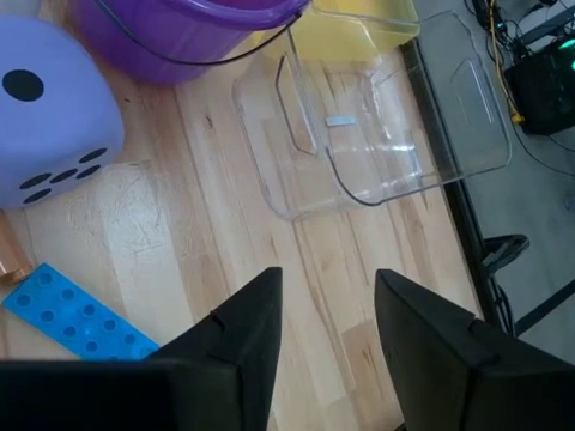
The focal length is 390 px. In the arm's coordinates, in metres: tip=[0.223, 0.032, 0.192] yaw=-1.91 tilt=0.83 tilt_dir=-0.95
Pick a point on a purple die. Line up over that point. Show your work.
Purple die: pixel (13, 108)
Spot straight below the gripper: (153, 313)
Gap right in the image ~ -0.096 m
Gap up in the image ~ 0.090 m
Image right, in the arm's axes = (cos(yaw), sin(yaw)) = (cos(-1.91), sin(-1.91)) = (-0.333, -0.943)
Image up, in the arm's axes = (-sin(yaw), cos(yaw)) = (0.943, -0.333)
Move = gap right * image right + gap up * image up = -0.096 * (-0.333, -0.943) + 0.090 * (0.943, -0.333) = (0.117, 0.061) m
New position = tip + move = (0.223, 0.032) + (0.117, 0.061) = (0.340, 0.093) m
Distance to move = sqrt(0.117**2 + 0.061**2) = 0.132 m
Lined up before the move (within 0.02 m)? 0.132 >= 0.02, so no
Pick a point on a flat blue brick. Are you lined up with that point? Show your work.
Flat blue brick: pixel (78, 314)
Spot straight below the gripper: (153, 313)
Gap right in the image ~ -0.050 m
Gap up in the image ~ -0.004 m
Image right, in the arm's axes = (cos(yaw), sin(yaw)) = (cos(-1.91), sin(-1.91)) = (-0.333, -0.943)
Image up, in the arm's axes = (-sin(yaw), cos(yaw)) = (0.943, -0.333)
Move = gap right * image right + gap up * image up = -0.050 * (-0.333, -0.943) + (-0.004) * (0.943, -0.333) = (0.013, 0.048) m
New position = tip + move = (0.223, 0.032) + (0.013, 0.048) = (0.236, 0.080) m
Distance to move = sqrt(0.013**2 + 0.048**2) = 0.050 m
Lined up (within 0.02 m)? 0.050 >= 0.02, so no
